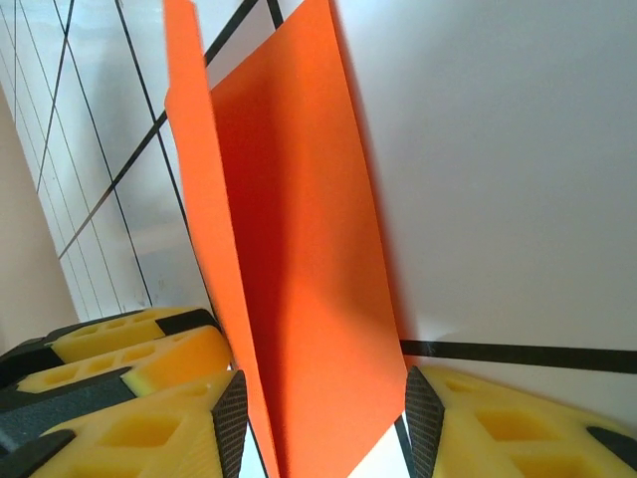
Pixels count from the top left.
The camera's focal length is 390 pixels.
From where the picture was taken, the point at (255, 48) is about 11.2 centimeters away.
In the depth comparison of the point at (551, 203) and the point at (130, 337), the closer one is the point at (551, 203).
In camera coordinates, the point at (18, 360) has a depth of 14.8 centimeters.
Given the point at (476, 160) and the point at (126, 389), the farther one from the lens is the point at (126, 389).
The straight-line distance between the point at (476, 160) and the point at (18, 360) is 17.3 centimeters.
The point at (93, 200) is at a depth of 31.3 centimeters.
